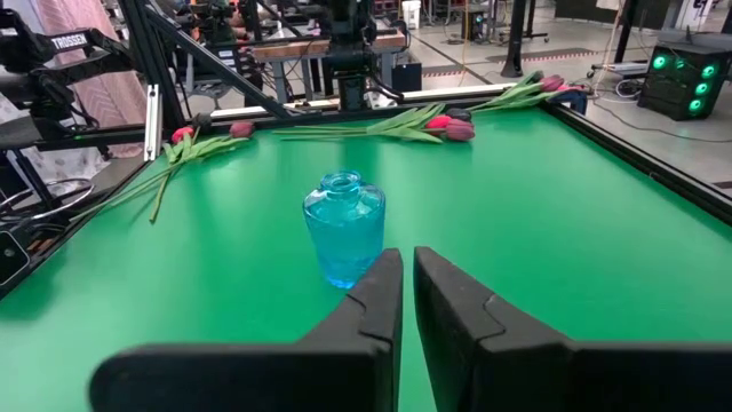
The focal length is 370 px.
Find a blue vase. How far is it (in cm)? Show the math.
Position in the image: (344, 206)
Edge pixels: (313, 239), (384, 216)
Size in the image = sqrt((384 - 313)**2 + (239 - 216)**2) = 75 px
Actual size ~ 6.2 cm
Distance from the camera = focal length * actual size / size in the image = 370 * 6.2 / 75 = 30.6 cm
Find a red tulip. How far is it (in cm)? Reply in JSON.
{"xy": [461, 129], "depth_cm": 59.4}
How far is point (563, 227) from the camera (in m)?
0.388
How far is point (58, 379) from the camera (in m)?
0.276
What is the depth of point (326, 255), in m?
0.312
